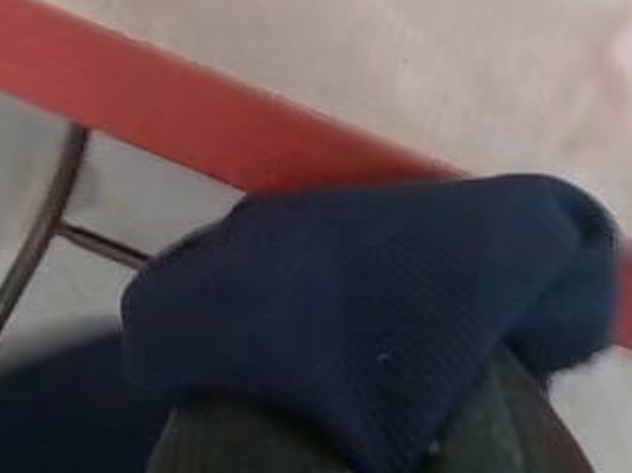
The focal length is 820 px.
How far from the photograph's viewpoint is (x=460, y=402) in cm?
6.3

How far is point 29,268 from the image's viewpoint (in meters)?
0.729

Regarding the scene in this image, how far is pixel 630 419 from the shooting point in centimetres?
92.9

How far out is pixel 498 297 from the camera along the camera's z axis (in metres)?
0.068

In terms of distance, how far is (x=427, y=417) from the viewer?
0.062m

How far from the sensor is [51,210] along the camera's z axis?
0.711m

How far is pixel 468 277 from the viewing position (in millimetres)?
68
